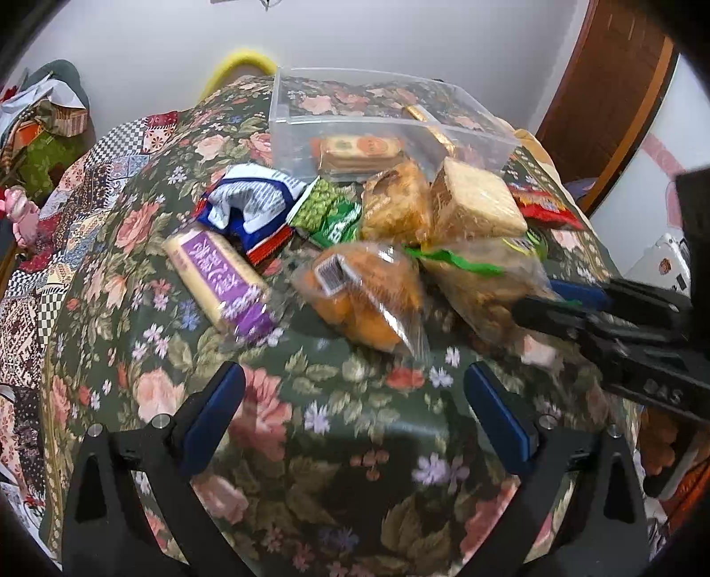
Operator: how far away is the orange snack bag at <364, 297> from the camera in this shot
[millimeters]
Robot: 136 millimeters
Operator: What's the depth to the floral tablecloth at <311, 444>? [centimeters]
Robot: 12.1 centimeters
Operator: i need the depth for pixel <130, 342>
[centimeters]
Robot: 14.3 centimeters
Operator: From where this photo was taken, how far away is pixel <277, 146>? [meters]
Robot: 0.192 meters
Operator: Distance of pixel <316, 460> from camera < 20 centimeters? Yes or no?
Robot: yes
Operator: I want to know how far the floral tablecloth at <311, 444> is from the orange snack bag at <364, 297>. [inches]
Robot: 3.2 inches
